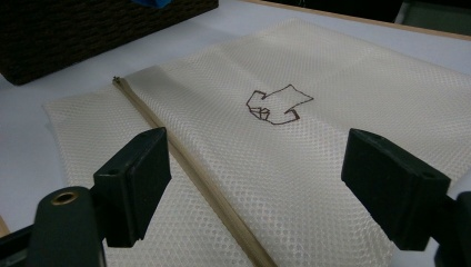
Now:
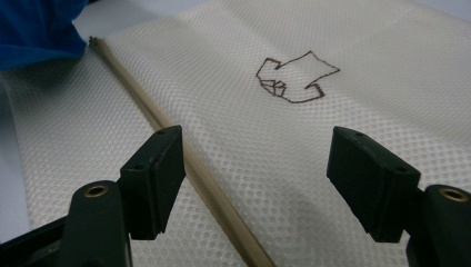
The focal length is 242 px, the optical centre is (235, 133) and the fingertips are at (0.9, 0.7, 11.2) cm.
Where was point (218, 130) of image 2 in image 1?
[216, 145]
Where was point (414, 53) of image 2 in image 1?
[374, 84]
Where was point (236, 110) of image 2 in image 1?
[229, 130]
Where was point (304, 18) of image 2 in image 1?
[286, 58]
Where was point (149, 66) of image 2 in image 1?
[161, 98]
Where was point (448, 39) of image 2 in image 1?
[401, 73]
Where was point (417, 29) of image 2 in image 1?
[377, 65]
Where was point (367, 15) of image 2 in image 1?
[337, 54]
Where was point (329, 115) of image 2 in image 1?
[303, 133]
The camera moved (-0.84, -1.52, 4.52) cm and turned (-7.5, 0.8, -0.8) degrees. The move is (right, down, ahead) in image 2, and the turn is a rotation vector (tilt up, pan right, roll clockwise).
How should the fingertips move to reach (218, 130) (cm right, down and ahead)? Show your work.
Match in image 1: (216, 145)
Lens distortion: small
Corrected for the turn = (216, 145) rotated by (7.5, -0.8, 0.8) degrees = (213, 113)
Shift in y = 113 − 130 = -17 px
Pixels from centre = 113 − 133 = -20 px
Depth = (focal length × move down − pixels from centre × move ahead) ÷ shift = (242 × (-1.52) − (-20) × 4.52) ÷ (-17) = (-367.84 − (-90.4)) ÷ (-17) = -277.44 ÷ (-17) = 16.3 cm
Right of the camera = (x − centre x) × depth ÷ focal length = (218 − 235) × 16.3 ÷ 242 = -1.1 cm
Down from the camera = (y − centre y) × depth ÷ focal length = (130 − 133) × 16.3 ÷ 242 = -0.2 cm
Offset = (right, down, depth) − fingertips = (-1.1, -0.2, 16.3) − (0.9, 0.7, 11.2) = (-2.0, -0.9, 5.1) cm
Would the fingertips close on that exact spot? no
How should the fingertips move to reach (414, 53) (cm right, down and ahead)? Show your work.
Match in image 1: (374, 84)
Lens distortion: small
Corrected for the turn = (374, 84) rotated by (7.5, -0.8, 0.8) degrees = (375, 52)
Shift in x = 375 − 414 = -39 px
Pixels from centre = 375 − 235 = 140 px
Depth = (focal length × move right − pixels from centre × move ahead) ÷ shift = (242 × (-0.84) − 140 × 4.52) ÷ (-39) = (-203.28 − 632.8) ÷ (-39) = -836.08 ÷ (-39) = 21.4 cm
Right of the camera ≈ 16.1 cm
Down from the camera ≈ -7.1 cm
Offset = (right, down, depth) − fingertips = (16.1, -7.1, 21.4) − (0.9, 0.7, 11.2) = (15.2, -7.8, 10.2) cm
Would the fingertips close on that exact spot? no
